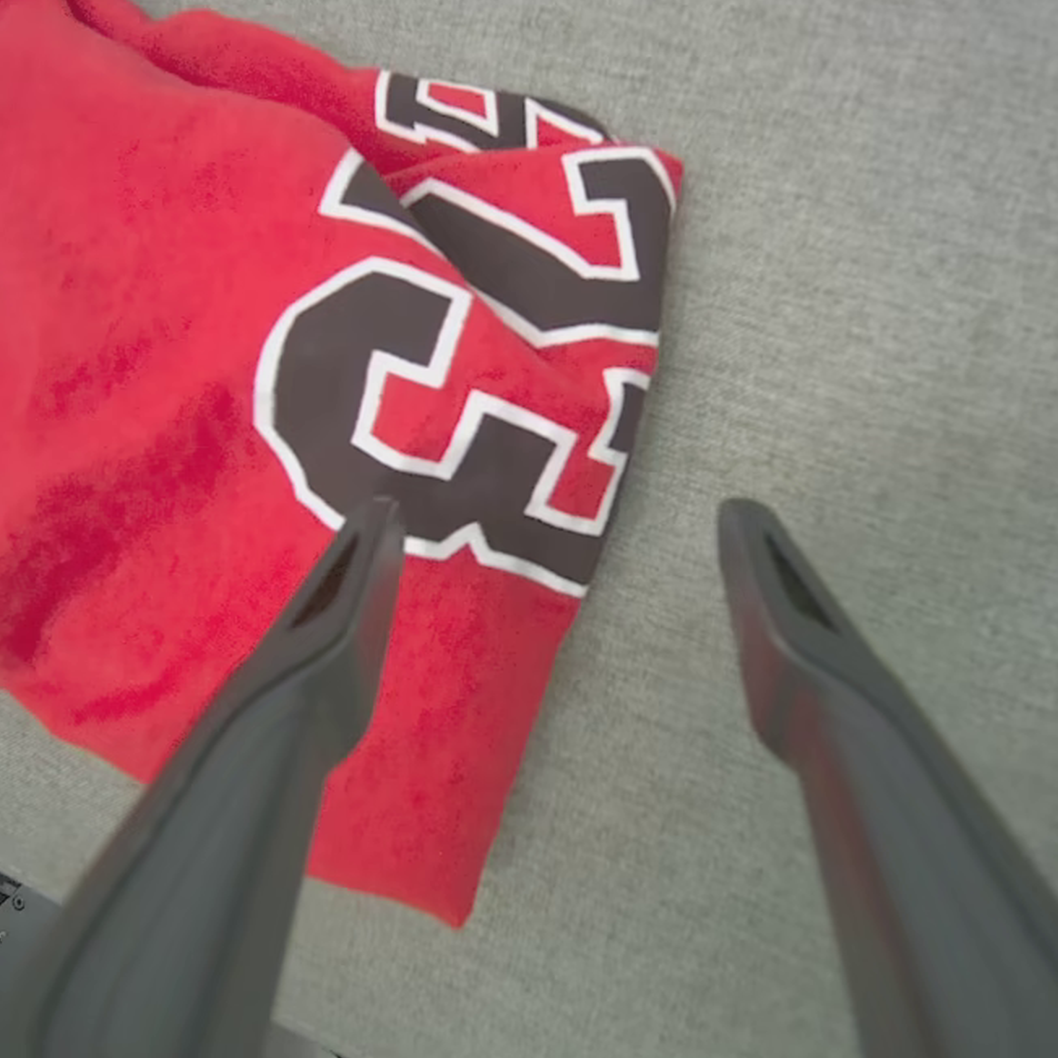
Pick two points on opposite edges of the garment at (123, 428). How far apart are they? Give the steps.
Real size: about 14.5 cm
Opposite edges: (23, 704), (268, 30)
Size in pixels = sqrt((268 - 23)^2 + (704 - 30)^2) = 717 px
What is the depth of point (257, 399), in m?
0.13
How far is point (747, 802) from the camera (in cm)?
15.5
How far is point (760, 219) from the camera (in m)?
0.16
